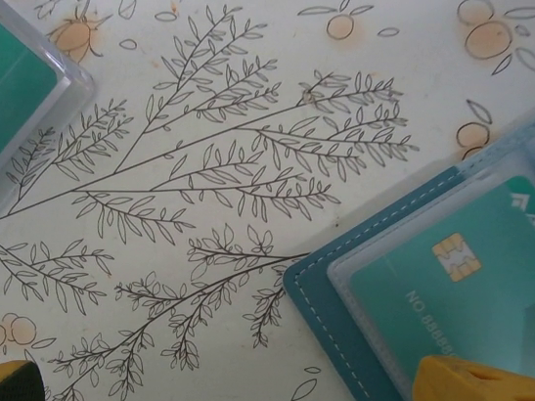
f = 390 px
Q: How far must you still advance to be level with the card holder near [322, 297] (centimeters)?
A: 2.3
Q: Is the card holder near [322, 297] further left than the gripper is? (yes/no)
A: No
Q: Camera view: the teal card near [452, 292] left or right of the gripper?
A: right
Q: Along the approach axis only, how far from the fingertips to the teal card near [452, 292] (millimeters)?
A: 16
